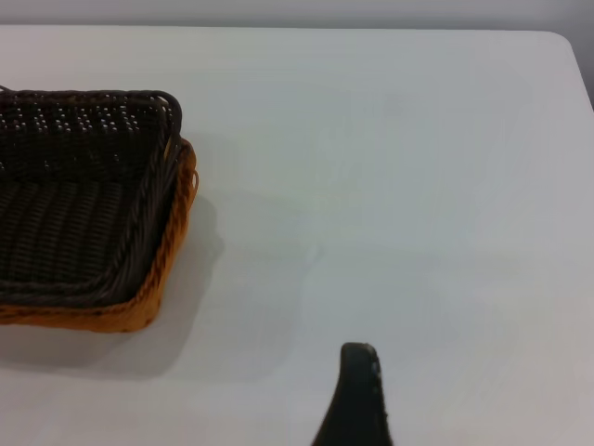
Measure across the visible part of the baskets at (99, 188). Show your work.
True size ≈ 21.5 cm
Edges: (99, 91), (99, 332)
Apparent size = 332 − 91 = 241 px
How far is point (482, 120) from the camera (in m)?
0.633
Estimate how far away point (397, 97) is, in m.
0.655
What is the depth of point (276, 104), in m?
0.651
